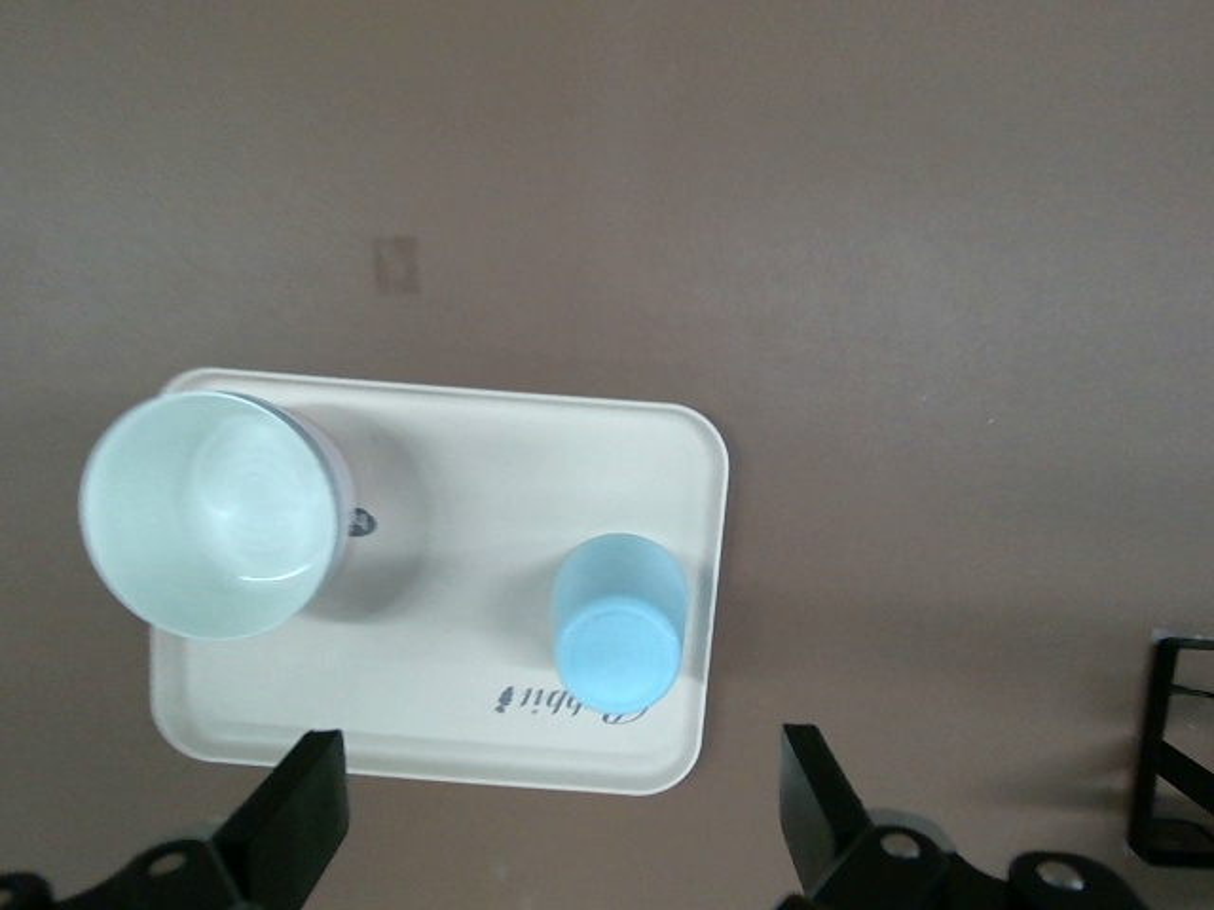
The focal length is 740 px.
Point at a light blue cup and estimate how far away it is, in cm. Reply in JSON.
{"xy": [617, 588], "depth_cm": 33.4}
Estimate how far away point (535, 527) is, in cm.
40.0
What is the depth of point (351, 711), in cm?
41.4
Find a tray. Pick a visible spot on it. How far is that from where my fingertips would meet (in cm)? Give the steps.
Where the fingertips would meet: at (566, 741), depth ≈ 16.4 cm
Tray: at (420, 655), depth ≈ 41.0 cm
Ahead = object depth − fingertip depth = 41.0 − 16.4 = 24.6 cm
Right of the fingertips ≈ -9.7 cm
Down from the fingertips ≈ 4.5 cm
Distance = √(ahead² + right² + down²) = √(24.6² + (-9.7)² + 4.5²) = 26.8 cm
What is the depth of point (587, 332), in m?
0.387
